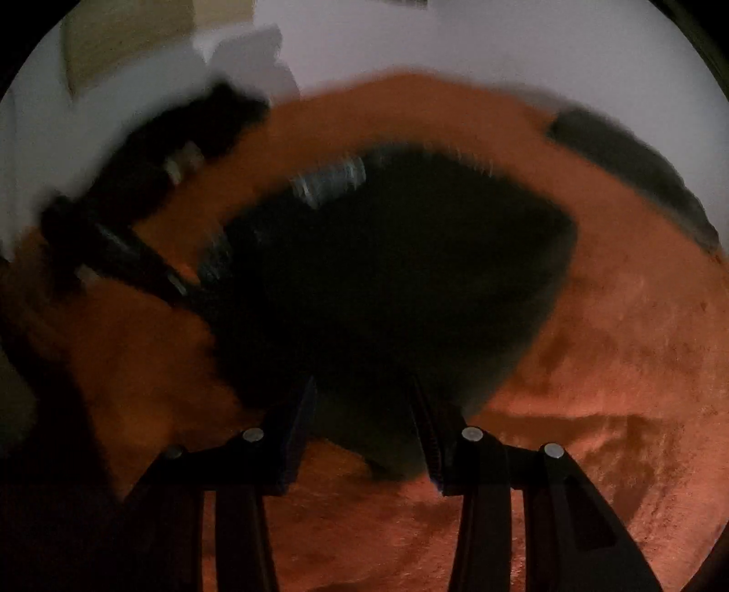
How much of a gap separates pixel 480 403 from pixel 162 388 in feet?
0.820

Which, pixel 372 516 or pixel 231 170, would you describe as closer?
pixel 372 516

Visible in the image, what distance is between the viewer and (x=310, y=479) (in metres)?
0.159

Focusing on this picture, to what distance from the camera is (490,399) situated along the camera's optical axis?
0.168 m

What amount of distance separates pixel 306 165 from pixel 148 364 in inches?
13.83

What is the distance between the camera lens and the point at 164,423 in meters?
0.172

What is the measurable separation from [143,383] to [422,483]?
0.805 ft

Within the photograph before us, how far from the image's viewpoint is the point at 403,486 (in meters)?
0.152

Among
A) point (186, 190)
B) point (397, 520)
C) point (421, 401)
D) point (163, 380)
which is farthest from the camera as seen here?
point (186, 190)

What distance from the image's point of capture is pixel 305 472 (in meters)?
0.161

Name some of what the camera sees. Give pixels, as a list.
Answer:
- dark grey folded cloth (638,168)
- white wall (455,41)

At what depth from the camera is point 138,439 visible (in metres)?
0.159

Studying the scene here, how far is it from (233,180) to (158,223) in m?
0.141

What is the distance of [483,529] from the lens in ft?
0.141

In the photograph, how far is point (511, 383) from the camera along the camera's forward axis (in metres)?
0.181

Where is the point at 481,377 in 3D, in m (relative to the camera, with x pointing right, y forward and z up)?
(0.075, 0.162, -0.044)

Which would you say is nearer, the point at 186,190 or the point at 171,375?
the point at 171,375

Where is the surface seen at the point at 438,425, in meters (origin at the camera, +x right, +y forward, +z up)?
(0.025, 0.084, -0.039)
